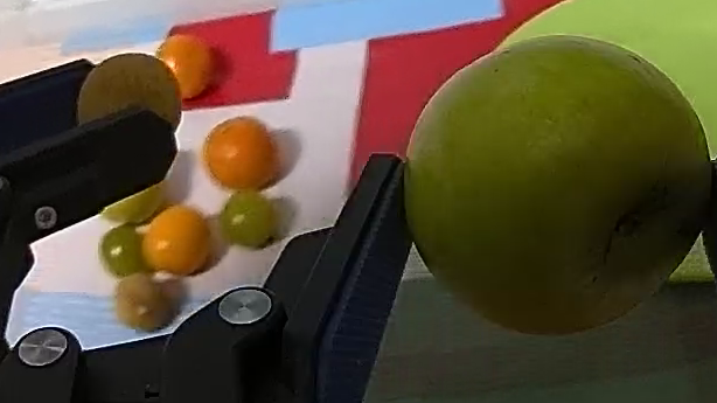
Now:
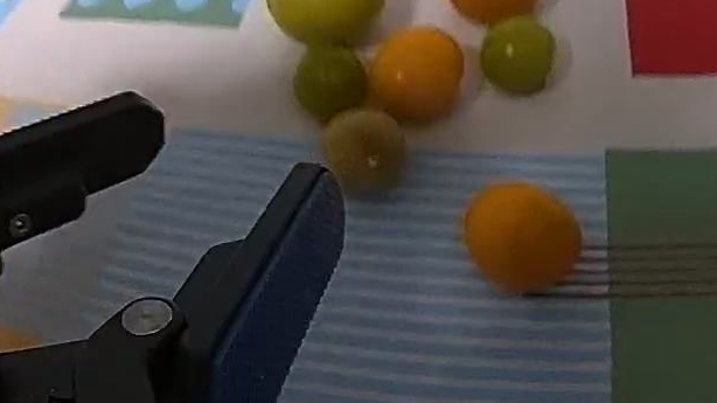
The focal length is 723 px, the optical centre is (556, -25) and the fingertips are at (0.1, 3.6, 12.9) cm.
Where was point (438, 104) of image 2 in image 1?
[194, 263]
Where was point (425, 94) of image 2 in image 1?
[182, 257]
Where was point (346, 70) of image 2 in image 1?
[128, 242]
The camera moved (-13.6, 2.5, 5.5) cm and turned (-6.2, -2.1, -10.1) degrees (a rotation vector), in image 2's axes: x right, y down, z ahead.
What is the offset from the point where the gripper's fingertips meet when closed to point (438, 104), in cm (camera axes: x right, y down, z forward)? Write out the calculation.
In image 1: (194, 263)
Lens distortion: too large to triangulate
Depth by eye ≈ 25.0 cm
Right of the camera ≈ -4.2 cm
Down from the camera ≈ 4.6 cm
From the fingertips = (right, down, depth) - fingertips = (-4.2, 4.6, 25.0) - (0.1, 3.6, 12.9) = (-4.3, 1.0, 12.1) cm
Is that point where the fingertips would close? no
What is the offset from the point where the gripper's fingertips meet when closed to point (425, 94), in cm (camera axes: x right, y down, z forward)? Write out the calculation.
In image 1: (182, 257)
Lens distortion: too large to triangulate
Depth by eye ≈ 24.8 cm
Right of the camera ≈ -4.6 cm
Down from the camera ≈ 4.2 cm
From the fingertips = (right, down, depth) - fingertips = (-4.6, 4.2, 24.8) - (0.1, 3.6, 12.9) = (-4.7, 0.6, 11.9) cm
Is that point where the fingertips would close? no
